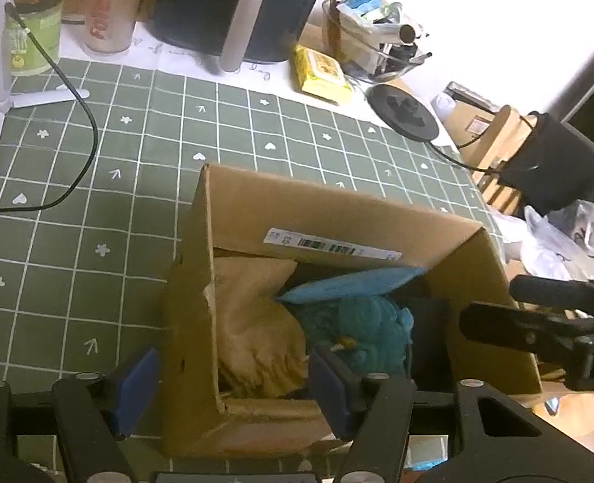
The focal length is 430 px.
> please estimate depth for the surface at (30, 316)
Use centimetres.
Roughly 31.8 cm.
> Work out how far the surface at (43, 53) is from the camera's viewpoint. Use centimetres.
Roughly 45.8 cm.
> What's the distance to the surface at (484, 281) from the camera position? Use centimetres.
Roughly 36.2 cm.
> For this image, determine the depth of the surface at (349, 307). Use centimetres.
Roughly 34.8 cm.
